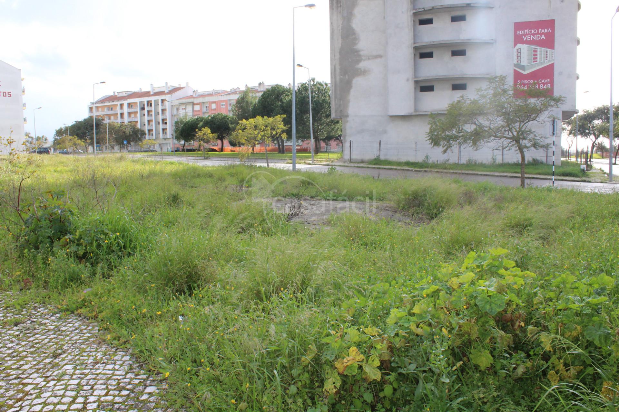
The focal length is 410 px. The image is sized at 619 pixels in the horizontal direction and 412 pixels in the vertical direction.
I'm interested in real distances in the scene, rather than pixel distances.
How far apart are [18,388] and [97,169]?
13.5 metres

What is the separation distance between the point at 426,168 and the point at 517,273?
25.2m

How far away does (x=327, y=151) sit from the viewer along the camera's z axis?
67.3 metres

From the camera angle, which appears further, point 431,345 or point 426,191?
point 426,191

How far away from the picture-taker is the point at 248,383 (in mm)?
2662

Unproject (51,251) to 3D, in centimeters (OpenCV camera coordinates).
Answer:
(-355, 63, 559)

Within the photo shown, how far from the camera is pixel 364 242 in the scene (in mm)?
5949

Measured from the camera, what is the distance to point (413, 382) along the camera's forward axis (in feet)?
8.54

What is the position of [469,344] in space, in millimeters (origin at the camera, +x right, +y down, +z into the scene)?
(1080, 939, 2742)

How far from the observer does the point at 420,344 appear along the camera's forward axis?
8.76ft

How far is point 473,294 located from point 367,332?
2.54 ft

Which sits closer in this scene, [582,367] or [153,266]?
[582,367]

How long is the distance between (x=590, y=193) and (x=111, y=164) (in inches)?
707

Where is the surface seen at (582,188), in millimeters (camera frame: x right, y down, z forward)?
(11048, -724, 16453)

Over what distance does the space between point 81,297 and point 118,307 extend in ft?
2.33

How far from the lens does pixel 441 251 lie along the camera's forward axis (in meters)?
5.25

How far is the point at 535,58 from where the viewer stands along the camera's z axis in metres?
30.4

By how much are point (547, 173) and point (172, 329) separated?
25.8 meters

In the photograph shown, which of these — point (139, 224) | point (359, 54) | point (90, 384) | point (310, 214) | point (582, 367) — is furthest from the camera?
point (359, 54)

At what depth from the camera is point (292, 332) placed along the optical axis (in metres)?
3.00

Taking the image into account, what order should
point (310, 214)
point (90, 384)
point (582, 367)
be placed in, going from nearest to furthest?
point (582, 367)
point (90, 384)
point (310, 214)

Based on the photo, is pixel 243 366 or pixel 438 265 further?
pixel 438 265

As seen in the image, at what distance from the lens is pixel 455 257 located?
498cm
